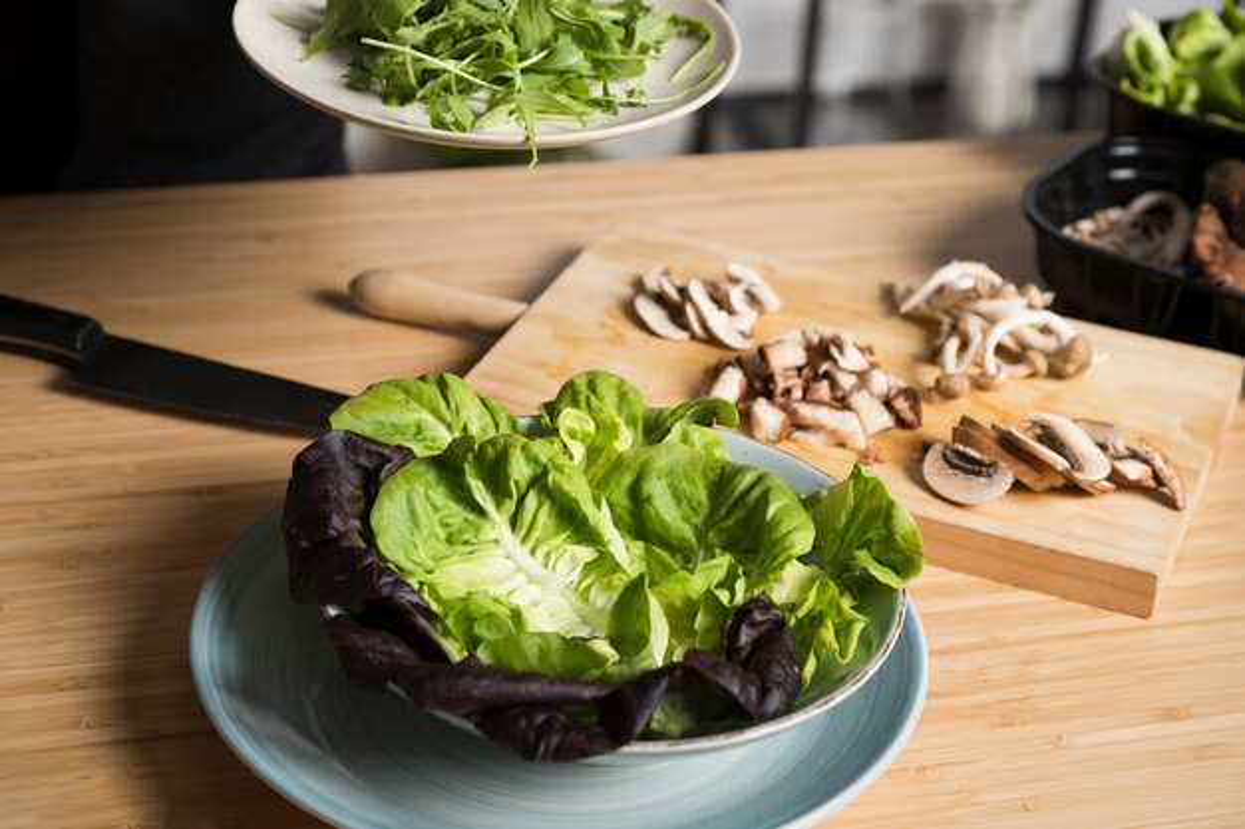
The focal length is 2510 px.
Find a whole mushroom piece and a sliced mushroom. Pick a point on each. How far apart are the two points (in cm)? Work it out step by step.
Whole mushroom piece: at (965, 474), depth ~ 92.8 cm
Sliced mushroom: at (1001, 454), depth ~ 93.3 cm
Gap in the image plane ~ 1.6 cm
Depth gap = 93.3 - 92.8 = 0.5 cm
Straight-line distance = sqrt(gap in the image plane**2 + depth gap**2) = sqrt(1.6**2 + 0.5**2) = 1.7 cm
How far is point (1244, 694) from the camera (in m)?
0.865
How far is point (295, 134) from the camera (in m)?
1.302
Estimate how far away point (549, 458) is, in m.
0.811
